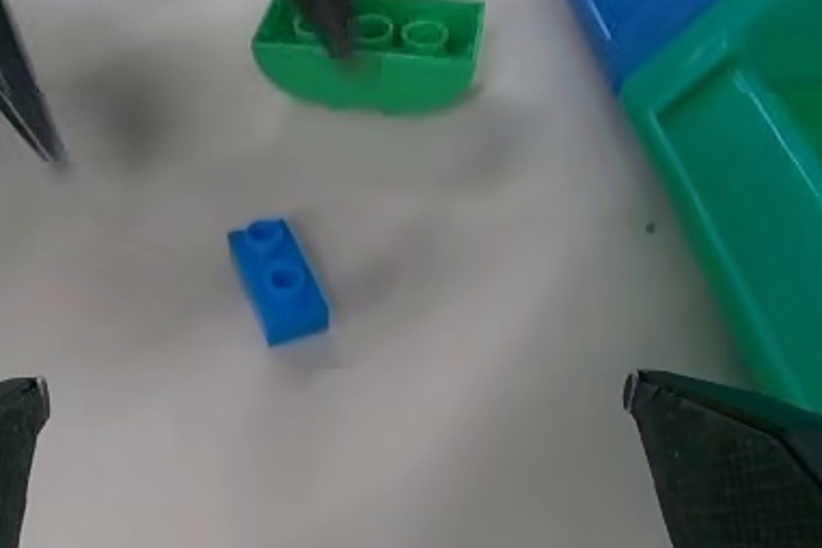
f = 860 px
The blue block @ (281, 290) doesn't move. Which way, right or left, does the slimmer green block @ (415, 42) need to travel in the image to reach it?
left
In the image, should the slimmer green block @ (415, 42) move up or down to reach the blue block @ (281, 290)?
down
